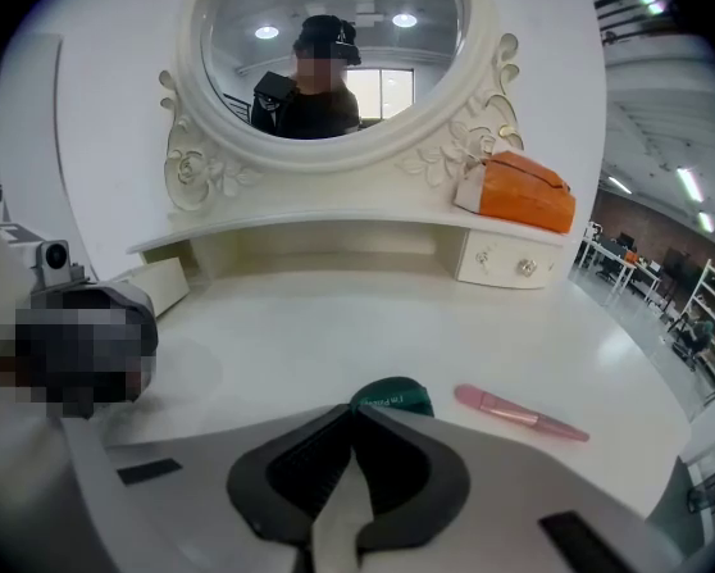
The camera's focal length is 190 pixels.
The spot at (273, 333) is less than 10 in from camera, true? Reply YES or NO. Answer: YES
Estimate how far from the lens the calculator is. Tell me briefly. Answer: I don't see a calculator.
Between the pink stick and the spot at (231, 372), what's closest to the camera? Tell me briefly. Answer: Looks like the pink stick.
